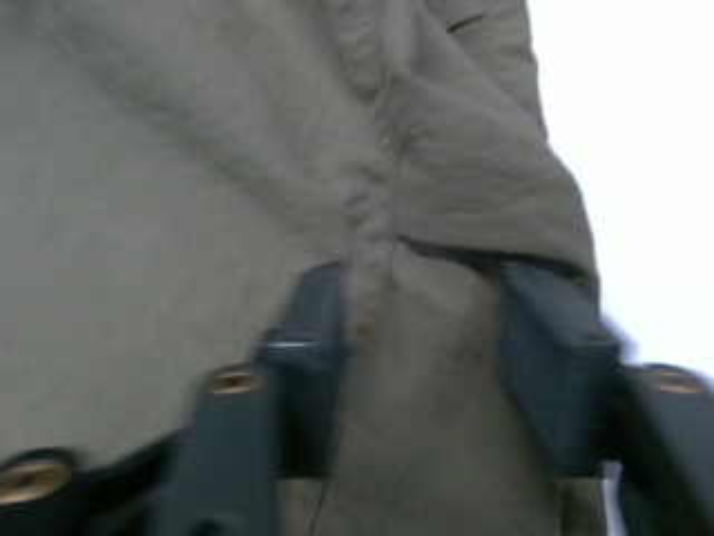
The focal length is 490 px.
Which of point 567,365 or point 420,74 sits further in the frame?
point 420,74

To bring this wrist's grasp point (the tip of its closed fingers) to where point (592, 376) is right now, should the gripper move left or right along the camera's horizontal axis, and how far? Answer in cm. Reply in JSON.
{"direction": "right", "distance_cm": 2.1}

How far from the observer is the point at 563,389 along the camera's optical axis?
7.4 cm

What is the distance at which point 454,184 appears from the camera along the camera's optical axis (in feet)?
0.401

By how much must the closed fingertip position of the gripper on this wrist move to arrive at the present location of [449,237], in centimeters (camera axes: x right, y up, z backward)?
(0.8, 1.4, -0.7)

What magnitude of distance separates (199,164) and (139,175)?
0.071 feet

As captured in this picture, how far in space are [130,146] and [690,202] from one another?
0.584ft

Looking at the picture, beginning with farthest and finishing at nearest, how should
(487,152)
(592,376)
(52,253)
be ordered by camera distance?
(52,253)
(487,152)
(592,376)

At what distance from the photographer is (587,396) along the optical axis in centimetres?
7.3

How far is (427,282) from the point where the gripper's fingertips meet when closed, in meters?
0.005

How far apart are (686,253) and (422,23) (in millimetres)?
103

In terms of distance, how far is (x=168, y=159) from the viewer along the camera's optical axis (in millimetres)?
166

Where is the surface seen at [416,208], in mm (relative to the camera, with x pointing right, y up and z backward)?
(16, 15, -126)

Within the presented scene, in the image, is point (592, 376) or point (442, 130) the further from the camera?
point (442, 130)

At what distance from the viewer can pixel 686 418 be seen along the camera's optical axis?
6.1cm

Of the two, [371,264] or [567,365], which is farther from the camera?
[371,264]

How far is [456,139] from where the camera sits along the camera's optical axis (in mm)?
124

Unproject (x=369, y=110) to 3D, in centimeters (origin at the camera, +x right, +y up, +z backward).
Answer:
(0.4, 4.8, -14.8)

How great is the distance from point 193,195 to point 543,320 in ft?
0.395

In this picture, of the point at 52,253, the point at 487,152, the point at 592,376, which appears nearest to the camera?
the point at 592,376

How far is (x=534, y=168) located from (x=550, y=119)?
0.044 meters

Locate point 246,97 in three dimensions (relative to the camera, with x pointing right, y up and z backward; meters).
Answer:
(-0.036, 0.057, -0.163)

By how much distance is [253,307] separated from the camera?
0.428 feet

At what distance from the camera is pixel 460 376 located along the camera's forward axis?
10.2 cm

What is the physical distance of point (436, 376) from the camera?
0.334ft

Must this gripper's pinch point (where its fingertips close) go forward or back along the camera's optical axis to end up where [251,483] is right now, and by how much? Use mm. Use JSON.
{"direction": "back", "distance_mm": 58}
